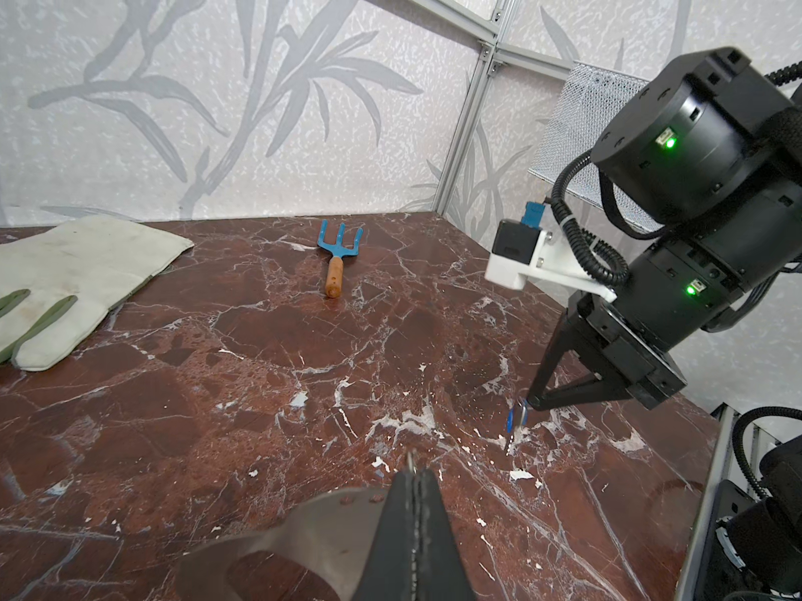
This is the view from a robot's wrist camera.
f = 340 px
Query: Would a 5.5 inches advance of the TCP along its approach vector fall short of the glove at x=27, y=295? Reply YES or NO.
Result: YES
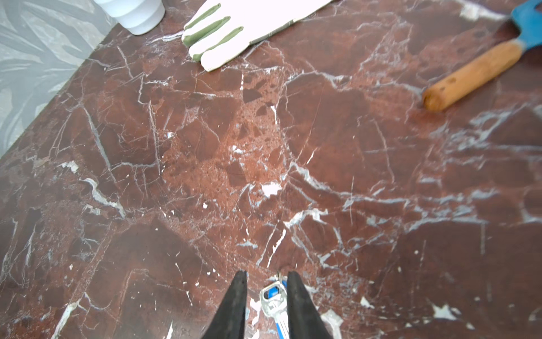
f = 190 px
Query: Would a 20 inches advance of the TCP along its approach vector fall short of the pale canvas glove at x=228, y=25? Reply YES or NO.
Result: NO
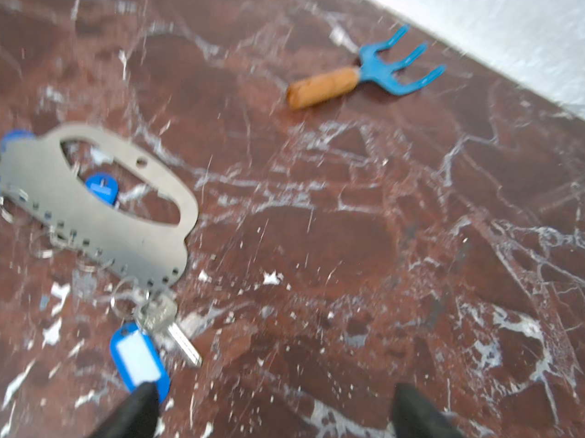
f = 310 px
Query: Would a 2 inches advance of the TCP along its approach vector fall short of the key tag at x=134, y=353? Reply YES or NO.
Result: YES
